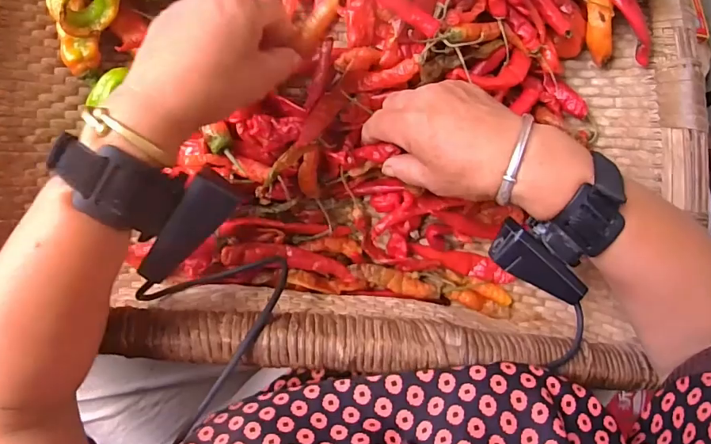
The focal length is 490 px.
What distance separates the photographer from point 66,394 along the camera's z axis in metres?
0.214

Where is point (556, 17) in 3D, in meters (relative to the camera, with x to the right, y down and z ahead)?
(0.167, -0.154, 0.335)

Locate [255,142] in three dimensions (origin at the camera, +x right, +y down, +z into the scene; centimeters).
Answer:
(-7.3, -5.9, 35.4)

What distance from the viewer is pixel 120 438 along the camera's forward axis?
345 millimetres

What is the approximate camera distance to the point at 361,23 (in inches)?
13.54

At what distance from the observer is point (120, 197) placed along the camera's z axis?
213 millimetres

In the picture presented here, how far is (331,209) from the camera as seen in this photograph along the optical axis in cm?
38.2

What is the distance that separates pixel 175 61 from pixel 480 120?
17.3 cm

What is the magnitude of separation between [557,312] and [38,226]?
38.3cm

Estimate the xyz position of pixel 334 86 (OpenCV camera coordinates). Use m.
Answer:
(-0.012, -0.097, 0.343)

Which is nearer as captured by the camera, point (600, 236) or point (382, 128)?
point (600, 236)

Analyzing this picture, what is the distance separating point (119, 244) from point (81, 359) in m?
0.068

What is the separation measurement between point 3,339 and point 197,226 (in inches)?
4.75

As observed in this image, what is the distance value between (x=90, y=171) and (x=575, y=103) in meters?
0.355

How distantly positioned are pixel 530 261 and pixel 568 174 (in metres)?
0.063

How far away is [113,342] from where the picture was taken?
0.266 m

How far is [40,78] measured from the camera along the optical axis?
0.319 m

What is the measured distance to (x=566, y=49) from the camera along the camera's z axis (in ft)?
1.188

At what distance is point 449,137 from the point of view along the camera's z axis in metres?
0.280
